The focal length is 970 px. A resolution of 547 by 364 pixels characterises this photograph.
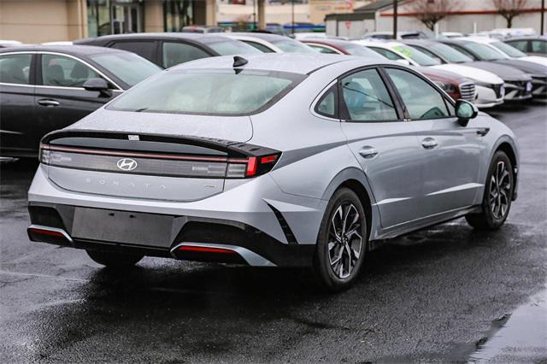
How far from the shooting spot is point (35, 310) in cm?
564

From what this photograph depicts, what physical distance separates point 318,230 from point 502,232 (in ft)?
9.42

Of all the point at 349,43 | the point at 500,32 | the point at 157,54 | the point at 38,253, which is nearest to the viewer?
the point at 38,253

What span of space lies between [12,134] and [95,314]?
6.31 m

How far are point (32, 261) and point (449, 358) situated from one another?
3.39 meters

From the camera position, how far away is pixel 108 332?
5.19 meters

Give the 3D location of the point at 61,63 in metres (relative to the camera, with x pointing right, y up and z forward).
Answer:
(-2.52, 1.41, 11.48)

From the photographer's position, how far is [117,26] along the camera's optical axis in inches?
1818

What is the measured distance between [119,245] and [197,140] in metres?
0.76

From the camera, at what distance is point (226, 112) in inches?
232

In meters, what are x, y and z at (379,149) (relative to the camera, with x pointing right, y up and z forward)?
(0.71, 0.21, 6.43)

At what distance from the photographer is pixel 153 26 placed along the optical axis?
158 feet

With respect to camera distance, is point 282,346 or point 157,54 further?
point 157,54

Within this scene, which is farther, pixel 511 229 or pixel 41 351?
pixel 511 229

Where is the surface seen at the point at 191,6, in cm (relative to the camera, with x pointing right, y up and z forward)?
(-446, 950, 5228)

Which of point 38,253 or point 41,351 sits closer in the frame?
point 41,351

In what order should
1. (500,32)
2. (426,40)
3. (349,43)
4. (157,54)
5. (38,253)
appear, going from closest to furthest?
(38,253)
(157,54)
(349,43)
(426,40)
(500,32)

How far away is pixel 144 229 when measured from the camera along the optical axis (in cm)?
546

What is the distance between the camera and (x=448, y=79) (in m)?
18.4

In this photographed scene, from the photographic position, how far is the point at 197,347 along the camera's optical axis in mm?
4945

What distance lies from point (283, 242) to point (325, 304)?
0.53 m

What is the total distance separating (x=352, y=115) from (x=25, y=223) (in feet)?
11.0

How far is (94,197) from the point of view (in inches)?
220
